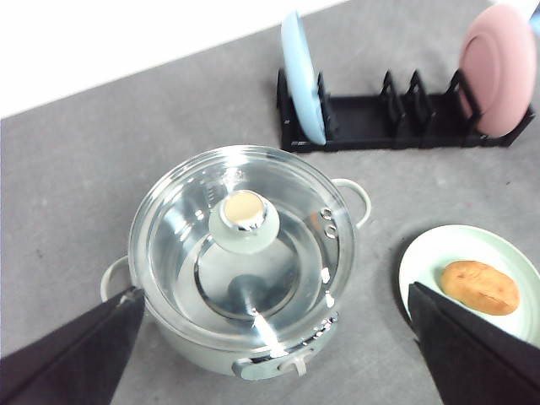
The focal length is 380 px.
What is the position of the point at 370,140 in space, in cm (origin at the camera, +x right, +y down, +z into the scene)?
(15.2, -10.4, 64.7)

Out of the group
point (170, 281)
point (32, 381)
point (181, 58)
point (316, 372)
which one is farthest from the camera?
point (181, 58)

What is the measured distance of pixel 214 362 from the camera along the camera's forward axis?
15.33 inches

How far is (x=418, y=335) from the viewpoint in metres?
0.112

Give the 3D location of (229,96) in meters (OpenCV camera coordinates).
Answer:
(-0.095, -0.196, 0.714)

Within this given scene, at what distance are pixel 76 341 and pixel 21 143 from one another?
2.282 ft

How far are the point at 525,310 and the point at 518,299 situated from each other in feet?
0.183

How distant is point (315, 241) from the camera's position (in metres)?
0.519

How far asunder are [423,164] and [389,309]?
0.265m

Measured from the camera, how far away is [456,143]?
2.193ft

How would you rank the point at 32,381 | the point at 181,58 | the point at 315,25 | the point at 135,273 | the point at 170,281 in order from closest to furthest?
the point at 32,381 < the point at 135,273 < the point at 170,281 < the point at 181,58 < the point at 315,25

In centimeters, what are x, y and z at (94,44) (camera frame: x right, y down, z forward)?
(-31.8, -26.9, 65.6)

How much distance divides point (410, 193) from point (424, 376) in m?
0.274

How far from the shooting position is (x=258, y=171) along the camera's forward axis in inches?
18.95

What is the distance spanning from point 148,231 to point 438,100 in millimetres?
575

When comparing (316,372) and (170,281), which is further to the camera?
(316,372)

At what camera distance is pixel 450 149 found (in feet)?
2.215

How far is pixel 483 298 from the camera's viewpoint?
1.594 feet

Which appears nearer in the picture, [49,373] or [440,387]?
[49,373]

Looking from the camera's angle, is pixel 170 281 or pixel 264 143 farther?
pixel 264 143

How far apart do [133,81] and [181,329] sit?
21.14 inches

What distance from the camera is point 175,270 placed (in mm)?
466

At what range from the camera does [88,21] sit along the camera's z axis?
24.46 inches
